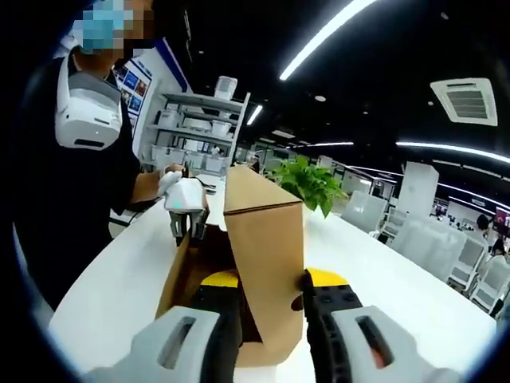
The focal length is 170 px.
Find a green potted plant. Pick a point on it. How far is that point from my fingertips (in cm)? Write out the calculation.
Where the fingertips would meet: pixel (281, 263), depth ≈ 12.8 cm
Green potted plant: pixel (312, 183), depth ≈ 71.5 cm
Forward = object depth − fingertip depth = 71.5 − 12.8 = 58.7 cm
Right of the fingertips ≈ 18.4 cm
Down from the fingertips ≈ -10.2 cm
Total distance = √(forward² + right² + down²) = √(58.7² + 18.4² + (-10.2)²) = 62.4 cm
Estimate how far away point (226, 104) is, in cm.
222.1
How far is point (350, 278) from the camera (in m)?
0.42
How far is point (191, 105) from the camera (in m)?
2.50
